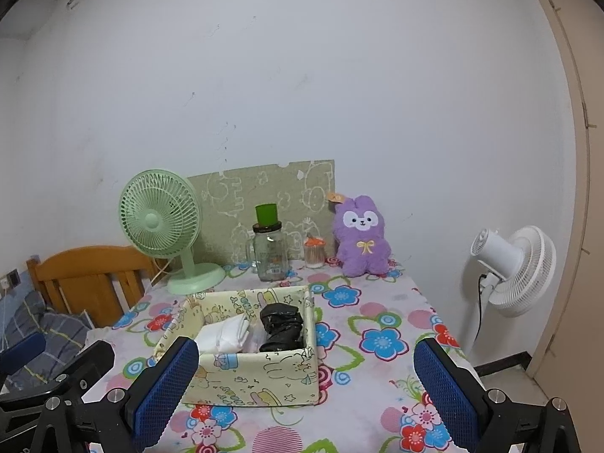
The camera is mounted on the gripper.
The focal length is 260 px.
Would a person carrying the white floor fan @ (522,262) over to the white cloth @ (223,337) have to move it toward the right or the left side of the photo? Left
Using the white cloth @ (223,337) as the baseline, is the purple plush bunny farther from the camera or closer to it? Farther
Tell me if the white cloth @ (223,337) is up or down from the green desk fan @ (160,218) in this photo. Down
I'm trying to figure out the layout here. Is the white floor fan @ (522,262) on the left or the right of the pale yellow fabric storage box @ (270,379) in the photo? Right
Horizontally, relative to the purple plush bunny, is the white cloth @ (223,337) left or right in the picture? Left
